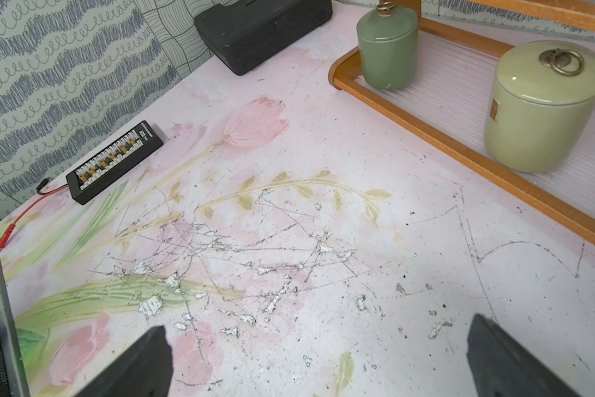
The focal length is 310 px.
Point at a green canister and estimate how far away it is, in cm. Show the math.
Pixel: (387, 25)
Edges: (358, 45), (417, 46)
Span in pixels = √((417 − 358)² + (46 − 45)²) = 59 px
Physical span ≈ 7.2 cm
Depth = focal length × physical span / span in pixels = 310 × 7.2 / 59 = 37.8 cm
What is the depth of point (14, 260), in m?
0.428
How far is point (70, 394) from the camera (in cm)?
29.7
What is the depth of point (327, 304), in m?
0.289
